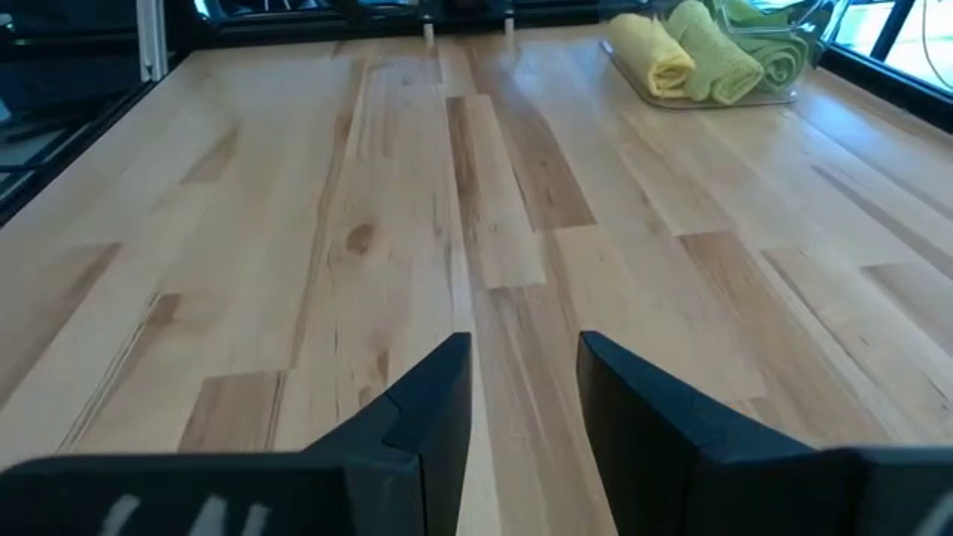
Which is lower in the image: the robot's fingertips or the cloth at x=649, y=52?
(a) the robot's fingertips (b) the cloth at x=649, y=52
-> a
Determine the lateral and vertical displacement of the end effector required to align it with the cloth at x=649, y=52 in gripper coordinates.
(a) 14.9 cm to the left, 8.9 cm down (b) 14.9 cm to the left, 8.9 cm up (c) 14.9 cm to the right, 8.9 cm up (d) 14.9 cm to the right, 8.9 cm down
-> c
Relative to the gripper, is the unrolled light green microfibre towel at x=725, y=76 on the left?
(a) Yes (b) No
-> b
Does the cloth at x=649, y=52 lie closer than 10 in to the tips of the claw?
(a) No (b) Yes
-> a
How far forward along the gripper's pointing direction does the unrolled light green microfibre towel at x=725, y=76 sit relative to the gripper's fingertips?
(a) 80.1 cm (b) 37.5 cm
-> b
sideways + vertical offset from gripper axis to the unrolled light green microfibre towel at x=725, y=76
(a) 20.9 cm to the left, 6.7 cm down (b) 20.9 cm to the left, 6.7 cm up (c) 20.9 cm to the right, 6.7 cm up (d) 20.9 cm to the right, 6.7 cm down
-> c
